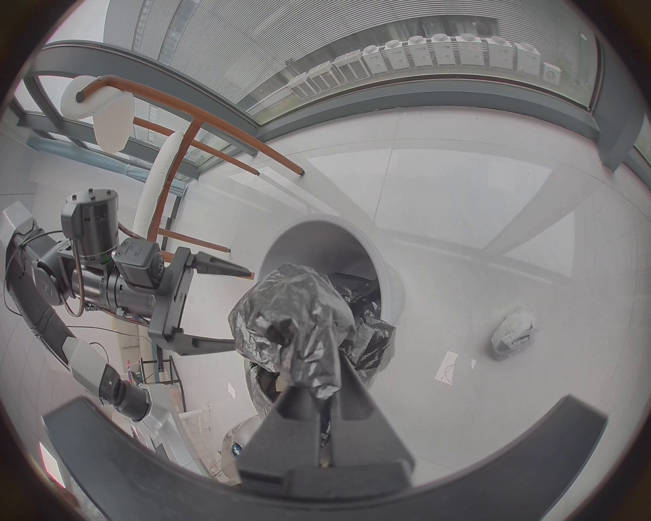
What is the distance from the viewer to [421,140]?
37.4 centimetres

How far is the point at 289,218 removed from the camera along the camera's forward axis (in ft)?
1.992

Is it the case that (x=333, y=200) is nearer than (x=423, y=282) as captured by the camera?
No

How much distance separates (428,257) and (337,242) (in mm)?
206

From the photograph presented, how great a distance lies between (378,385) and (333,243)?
0.346 meters

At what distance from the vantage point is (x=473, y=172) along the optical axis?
0.297m

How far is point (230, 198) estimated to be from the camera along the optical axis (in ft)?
3.107

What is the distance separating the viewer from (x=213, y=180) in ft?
4.062

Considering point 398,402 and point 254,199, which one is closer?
point 398,402

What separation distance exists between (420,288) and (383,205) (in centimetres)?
22.1

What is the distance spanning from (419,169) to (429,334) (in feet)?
1.258

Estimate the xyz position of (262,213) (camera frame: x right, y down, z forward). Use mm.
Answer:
(-264, -198, 710)

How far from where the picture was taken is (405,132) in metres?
0.403

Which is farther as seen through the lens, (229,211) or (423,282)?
(229,211)

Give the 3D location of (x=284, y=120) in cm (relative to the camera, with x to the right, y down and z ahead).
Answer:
(-18.6, -65.0, 67.6)

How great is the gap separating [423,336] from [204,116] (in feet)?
2.393

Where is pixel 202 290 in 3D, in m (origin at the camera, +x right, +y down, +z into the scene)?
(-0.798, 0.195, 1.006)

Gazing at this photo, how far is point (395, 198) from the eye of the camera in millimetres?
402

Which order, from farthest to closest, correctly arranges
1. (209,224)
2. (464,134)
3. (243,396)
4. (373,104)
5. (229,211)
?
(209,224) > (229,211) > (243,396) > (373,104) > (464,134)

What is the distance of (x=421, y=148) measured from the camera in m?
0.372

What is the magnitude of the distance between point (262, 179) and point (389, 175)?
59.5 cm

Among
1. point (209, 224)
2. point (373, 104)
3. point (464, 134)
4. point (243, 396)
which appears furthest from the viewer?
point (209, 224)

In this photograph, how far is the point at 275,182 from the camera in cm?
69.5
